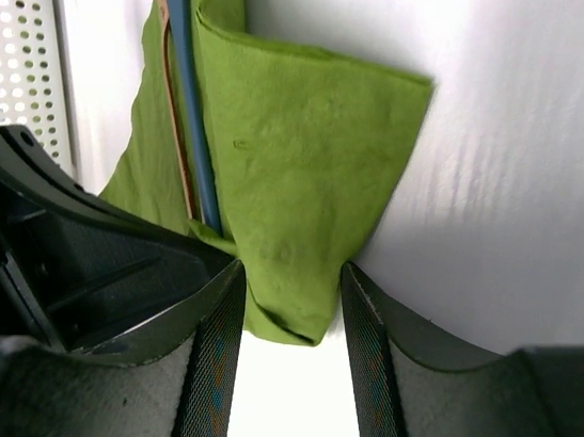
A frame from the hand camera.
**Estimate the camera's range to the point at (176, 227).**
Roughly 25.4 cm

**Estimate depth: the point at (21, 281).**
Roughly 17.0 cm

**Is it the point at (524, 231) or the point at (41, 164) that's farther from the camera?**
The point at (41, 164)

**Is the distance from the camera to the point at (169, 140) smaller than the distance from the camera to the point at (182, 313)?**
No

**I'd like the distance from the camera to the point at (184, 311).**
Roughly 10.0 cm

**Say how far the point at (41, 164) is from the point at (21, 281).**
Roughly 5.3 cm

